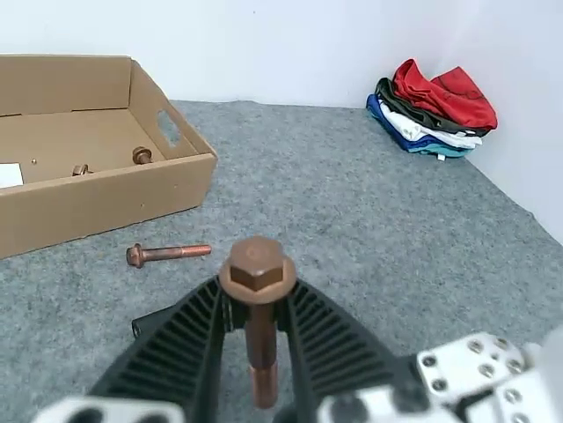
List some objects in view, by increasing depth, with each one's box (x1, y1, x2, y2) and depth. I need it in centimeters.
cardboard box: [0, 56, 217, 257], 42.8 cm
white folded cloth: [378, 99, 482, 149], 65.9 cm
blue folded cloth: [366, 94, 472, 157], 68.1 cm
red folded cloth: [393, 59, 497, 130], 69.7 cm
black folded cloth: [376, 78, 490, 137], 70.4 cm

